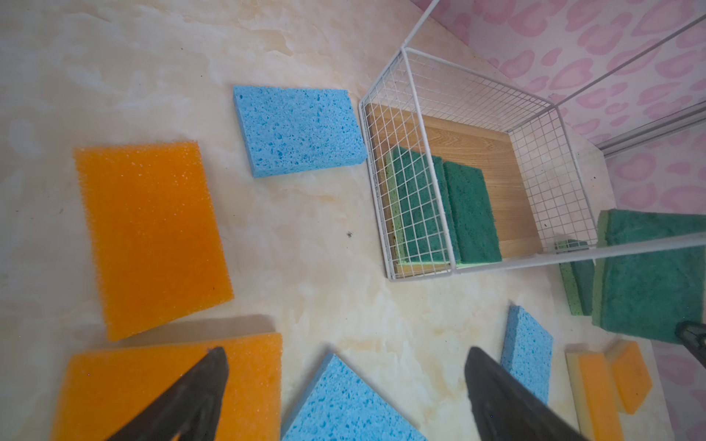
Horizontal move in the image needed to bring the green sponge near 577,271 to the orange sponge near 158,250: left.
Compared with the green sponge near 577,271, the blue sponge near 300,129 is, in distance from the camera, closer.
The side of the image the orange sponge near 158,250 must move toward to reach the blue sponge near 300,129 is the right.
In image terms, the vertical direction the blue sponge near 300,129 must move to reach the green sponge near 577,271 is down.
